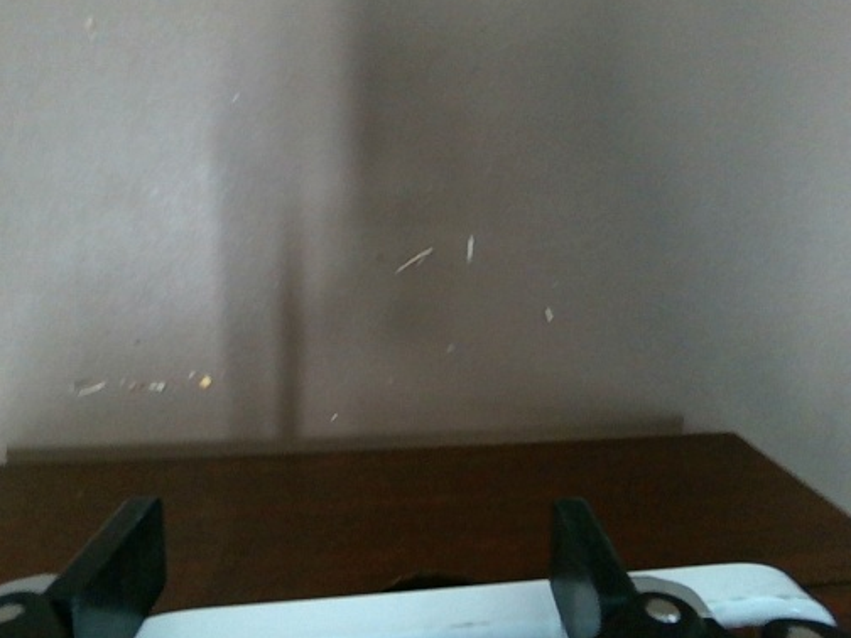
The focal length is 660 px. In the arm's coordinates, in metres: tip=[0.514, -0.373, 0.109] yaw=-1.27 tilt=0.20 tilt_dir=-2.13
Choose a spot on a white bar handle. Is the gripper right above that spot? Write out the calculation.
White bar handle: at (409, 625)
Where the gripper would land: (355, 516)
Gap right in the image: about 0.008 m
Gap up in the image: about -0.004 m
Image right, in the arm's axes = (cos(yaw), sin(yaw)) = (cos(-1.27), sin(-1.27)) = (0.296, -0.955)
Image up, in the arm's axes = (-sin(yaw), cos(yaw)) = (0.955, 0.296)
Move = gap right * image right + gap up * image up = 0.008 * (0.296, -0.955) + (-0.004) * (0.955, 0.296) = (-0.001, -0.009) m
Goal = tip + move = (0.514, -0.373) + (-0.001, -0.009) = (0.513, -0.382) m
Length of the move = sqrt((-0.001)^2 + (-0.009)^2) = 0.009 m
Lined up (within 0.02 m)? 0.009 < 0.02, so yes
